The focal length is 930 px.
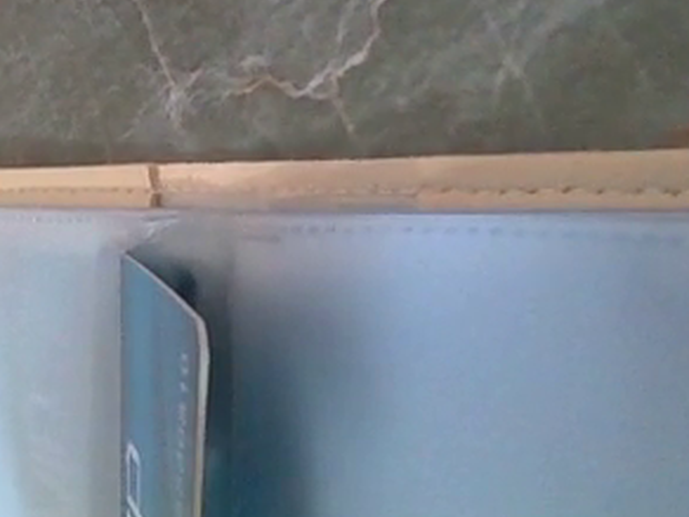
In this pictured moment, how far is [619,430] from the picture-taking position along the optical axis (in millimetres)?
82

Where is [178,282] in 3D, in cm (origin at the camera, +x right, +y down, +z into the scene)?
(-2.1, 0.3, 11.7)

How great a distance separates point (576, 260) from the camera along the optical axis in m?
0.085

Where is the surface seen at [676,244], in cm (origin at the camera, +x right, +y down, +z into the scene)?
(2.6, -0.1, 7.9)

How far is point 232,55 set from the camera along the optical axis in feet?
0.376

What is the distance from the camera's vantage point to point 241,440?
0.365 ft

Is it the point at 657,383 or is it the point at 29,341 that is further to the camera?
the point at 29,341

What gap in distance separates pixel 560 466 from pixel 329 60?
0.050m

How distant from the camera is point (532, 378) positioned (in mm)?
87

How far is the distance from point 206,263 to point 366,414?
0.098 feet

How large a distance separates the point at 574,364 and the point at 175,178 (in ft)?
0.198

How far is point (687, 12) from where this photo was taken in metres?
0.081

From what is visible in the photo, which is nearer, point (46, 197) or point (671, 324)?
point (671, 324)

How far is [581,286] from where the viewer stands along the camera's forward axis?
8.4 centimetres

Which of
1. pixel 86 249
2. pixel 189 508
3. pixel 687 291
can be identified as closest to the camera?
pixel 687 291

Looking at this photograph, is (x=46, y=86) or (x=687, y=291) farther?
(x=46, y=86)

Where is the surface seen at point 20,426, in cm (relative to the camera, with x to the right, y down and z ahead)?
(-5.1, 2.6, 13.7)

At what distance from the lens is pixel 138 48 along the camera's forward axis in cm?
12.7

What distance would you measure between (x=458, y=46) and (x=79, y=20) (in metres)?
0.066

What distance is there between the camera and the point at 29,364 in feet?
0.446

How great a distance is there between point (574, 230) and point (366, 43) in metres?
0.032

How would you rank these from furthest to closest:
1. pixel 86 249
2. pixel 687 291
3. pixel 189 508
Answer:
1. pixel 86 249
2. pixel 189 508
3. pixel 687 291
